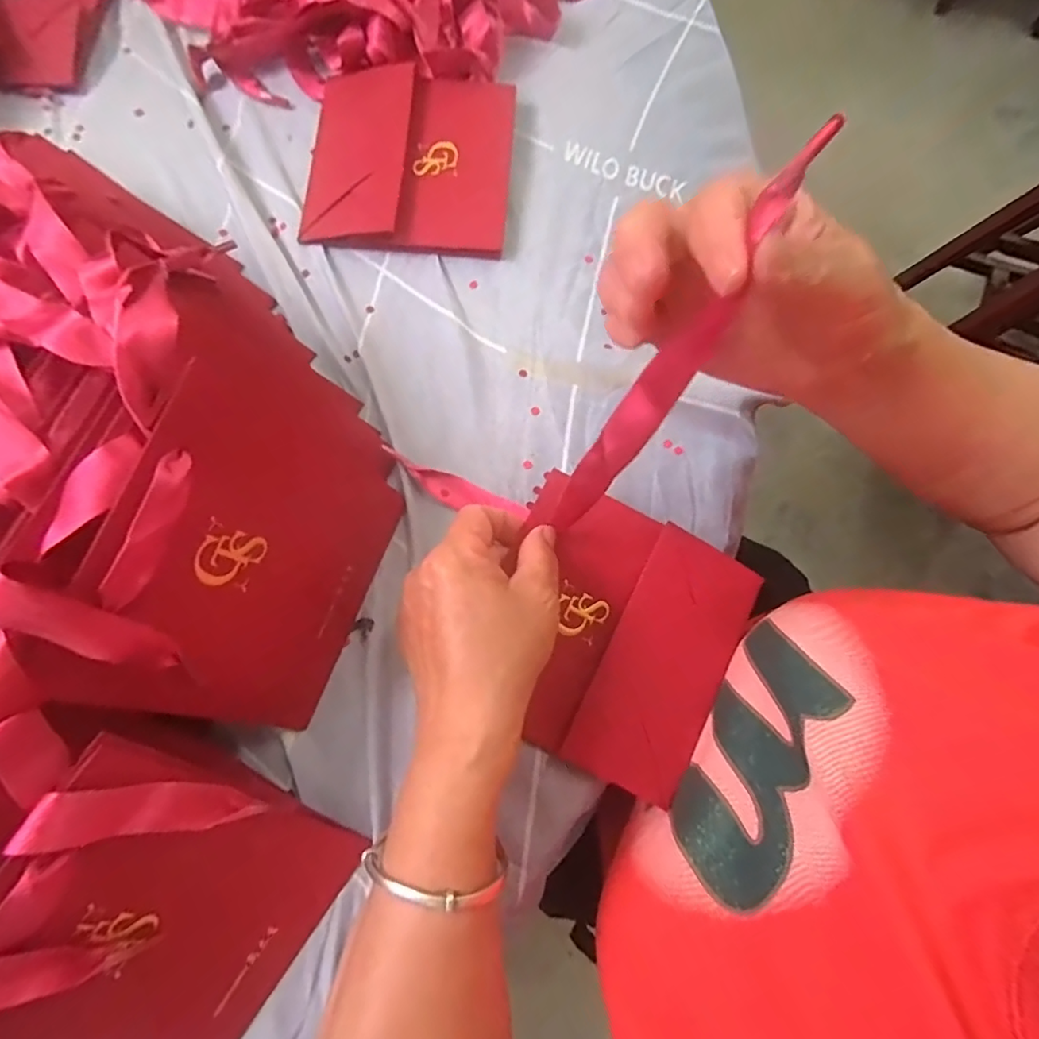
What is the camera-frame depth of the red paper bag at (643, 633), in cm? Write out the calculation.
Edge pixels: (680, 527), (576, 768)
True size across the line of sight ~ 14.4 cm
Size in the image = sqrt((680 - 576)**2 + (768 - 527)**2) = 262 px
Focal length ~ 550 px
Distance from the camera = focal length * true size / size in the image = 550 * 14.4 / 262 = 30.2 cm
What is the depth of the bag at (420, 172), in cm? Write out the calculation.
Edge pixels: (311, 161), (511, 161)
True size across the line of sight ~ 13.8 cm
Size in the image = 511 - 311 = 200 px
Distance from the camera = focal length * true size / size in the image = 550 * 13.8 / 200 = 38.0 cm
